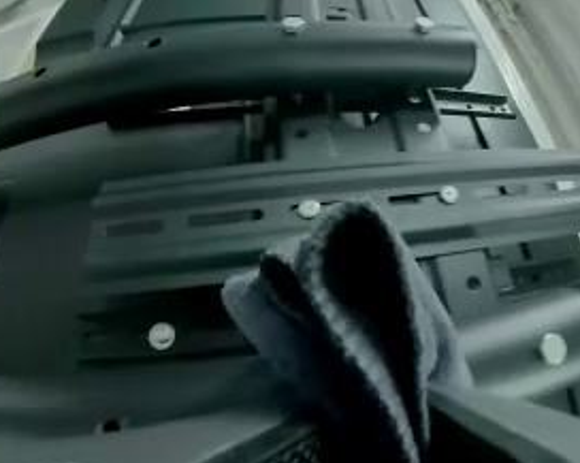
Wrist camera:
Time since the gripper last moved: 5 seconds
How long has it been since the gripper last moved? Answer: It has been 5 seconds since the gripper last moved.
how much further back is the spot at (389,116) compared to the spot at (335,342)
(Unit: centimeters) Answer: 14.8
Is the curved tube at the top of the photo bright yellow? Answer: No, it's dark.
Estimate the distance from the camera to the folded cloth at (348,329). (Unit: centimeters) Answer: 7.4
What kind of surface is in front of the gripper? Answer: It is a dark assembly of rails, panels and a tube, held with bolts.
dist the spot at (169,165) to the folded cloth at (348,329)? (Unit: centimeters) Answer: 25.0
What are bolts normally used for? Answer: Fastening parts together.
